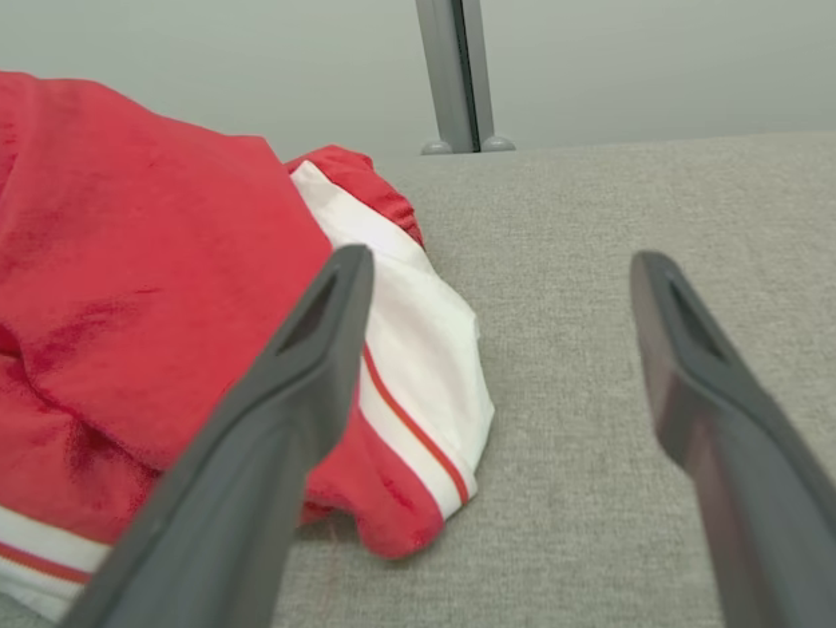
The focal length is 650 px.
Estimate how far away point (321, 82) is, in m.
0.713
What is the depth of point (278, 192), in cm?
23.8
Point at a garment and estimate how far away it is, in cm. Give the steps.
Location: (59, 279)
Edges: (17, 601), (146, 110)
Apparent size = √((146 − 17)² + (601 − 110)²) = 508 px
Physical size ≈ 16.1 cm
Depth = focal length × physical size ÷ apparent size = 650 × 16.1 ÷ 508 = 20.6 cm
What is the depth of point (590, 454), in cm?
21.5
